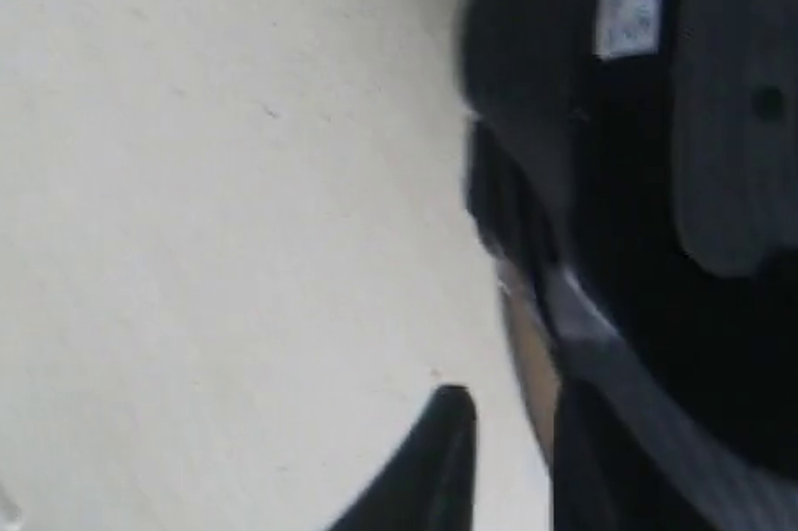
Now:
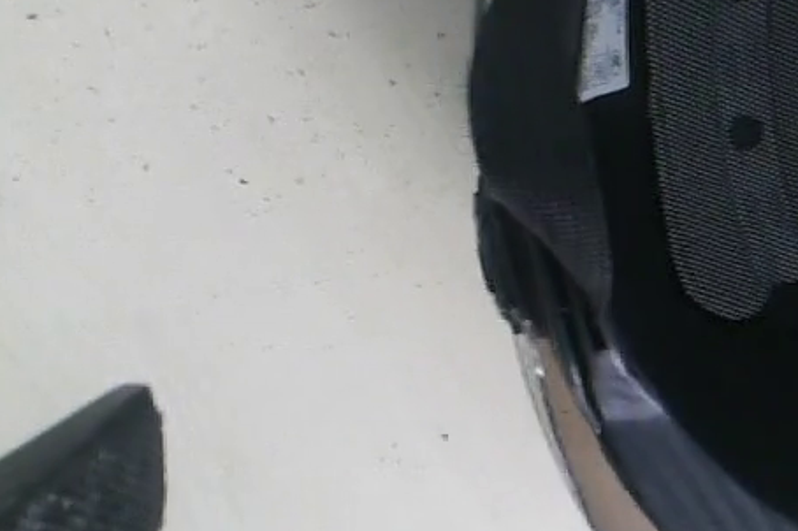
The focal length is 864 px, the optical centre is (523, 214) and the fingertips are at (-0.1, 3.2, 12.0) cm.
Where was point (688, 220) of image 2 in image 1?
[694, 178]
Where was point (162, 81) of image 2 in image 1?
[209, 8]
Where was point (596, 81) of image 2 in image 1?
[622, 40]
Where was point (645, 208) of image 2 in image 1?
[657, 166]
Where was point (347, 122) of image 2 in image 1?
[380, 65]
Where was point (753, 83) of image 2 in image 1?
[782, 57]
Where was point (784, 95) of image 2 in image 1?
out of view
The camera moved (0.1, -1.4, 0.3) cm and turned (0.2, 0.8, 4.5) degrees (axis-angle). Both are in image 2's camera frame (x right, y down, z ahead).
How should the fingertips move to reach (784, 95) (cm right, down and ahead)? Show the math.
Match in image 1: out of view, so can't triangulate
Depth by eye: about 29.8 cm
Right of the camera = (x - centre x) * depth / focal length = (784 - 523) * 29.8 / 864 = 9.0 cm
Down from the camera = (y - centre y) * depth / focal length = (95 - 214) * 29.8 / 864 = -4.1 cm
Offset = (right, down, depth) - fingertips = (9.0, -4.1, 29.8) - (-0.1, 3.2, 12.0) = (9.1, -7.3, 17.8) cm
Between the fingers? no
